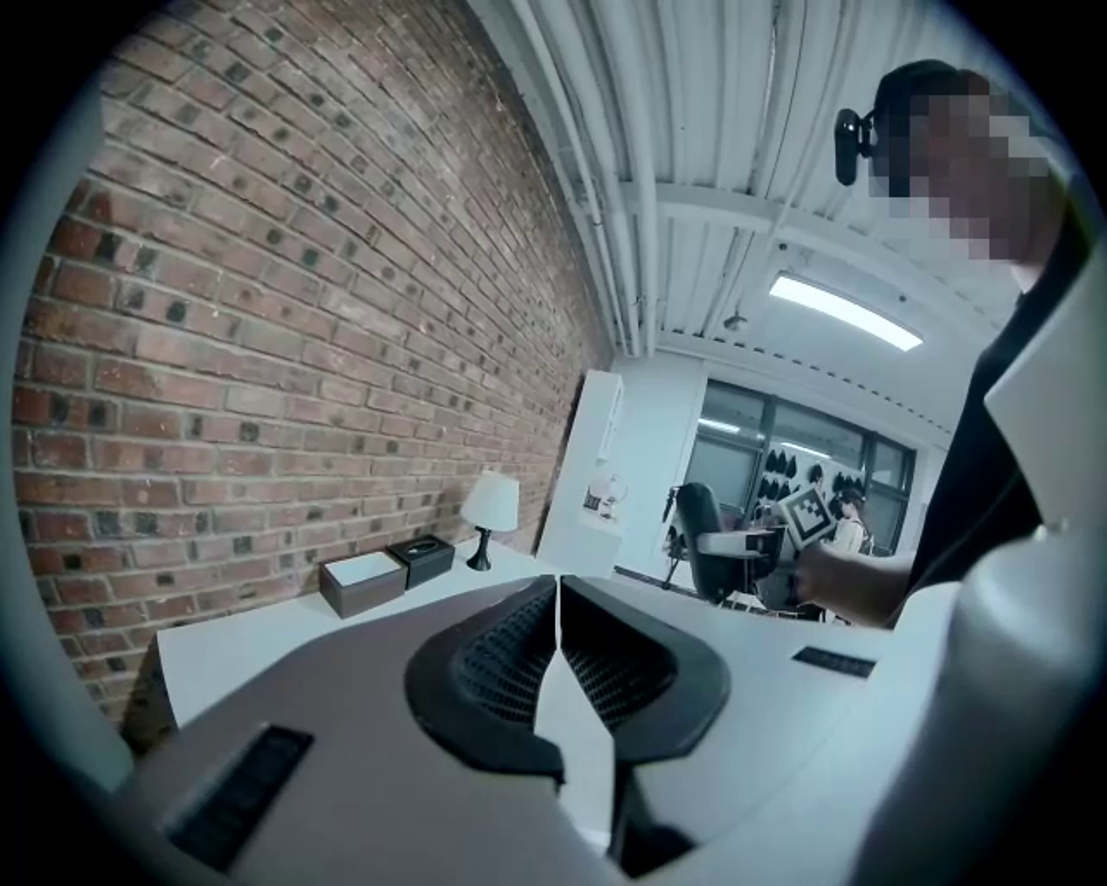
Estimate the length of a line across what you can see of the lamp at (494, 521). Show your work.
Physical span: about 17.1 cm
Endpoints: (467, 521), (516, 521)
Apparent span = 516 - 467 = 49 px
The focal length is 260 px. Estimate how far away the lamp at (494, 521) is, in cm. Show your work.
Distance from the camera = focal length * physical span / apparent span = 260 * 17.1 / 49 = 90.7 cm
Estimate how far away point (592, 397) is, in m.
2.00
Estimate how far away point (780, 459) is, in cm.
277.2
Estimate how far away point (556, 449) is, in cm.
198.5
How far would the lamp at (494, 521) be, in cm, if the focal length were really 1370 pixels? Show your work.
Distance from the camera = focal length * physical span / apparent span = 1370 * 17.1 / 49 = 478.1 cm
